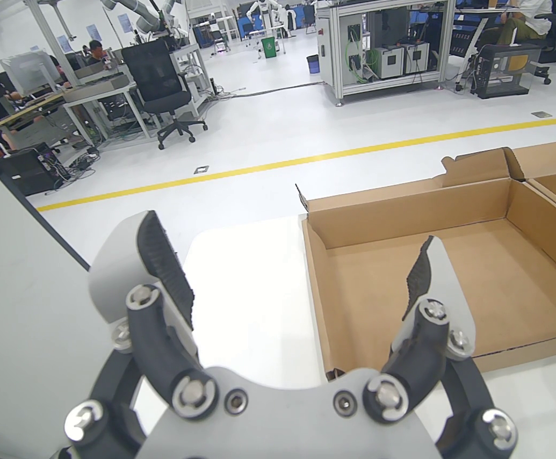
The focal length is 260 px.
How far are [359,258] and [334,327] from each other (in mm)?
144

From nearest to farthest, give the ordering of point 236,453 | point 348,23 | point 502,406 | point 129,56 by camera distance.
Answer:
point 236,453
point 502,406
point 348,23
point 129,56

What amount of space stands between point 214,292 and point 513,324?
0.385m

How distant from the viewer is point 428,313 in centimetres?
7.6

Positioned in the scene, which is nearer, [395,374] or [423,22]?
[395,374]

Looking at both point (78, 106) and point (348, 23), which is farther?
point (78, 106)

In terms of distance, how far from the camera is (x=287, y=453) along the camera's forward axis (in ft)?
0.171

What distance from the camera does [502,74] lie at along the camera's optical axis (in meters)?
2.307

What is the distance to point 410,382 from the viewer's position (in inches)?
2.46

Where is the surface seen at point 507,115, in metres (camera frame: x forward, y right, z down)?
(2.049, 2.037, -1.012)

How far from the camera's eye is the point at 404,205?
0.375 meters

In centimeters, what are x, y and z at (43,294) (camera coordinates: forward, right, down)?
(45.4, -41.7, 11.6)

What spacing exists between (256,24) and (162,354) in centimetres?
714.8

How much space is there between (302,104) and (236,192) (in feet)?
5.730

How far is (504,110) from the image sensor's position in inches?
83.13

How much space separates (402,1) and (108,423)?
327.3 centimetres

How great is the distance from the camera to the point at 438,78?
2678mm

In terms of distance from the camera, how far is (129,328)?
78mm

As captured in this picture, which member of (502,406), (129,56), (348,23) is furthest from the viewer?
(129,56)

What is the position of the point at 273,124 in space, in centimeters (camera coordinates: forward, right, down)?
(277.1, -5.3, -114.0)

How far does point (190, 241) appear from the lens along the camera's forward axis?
5.503 feet

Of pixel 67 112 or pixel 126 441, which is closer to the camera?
pixel 126 441

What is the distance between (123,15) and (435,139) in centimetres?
417.7
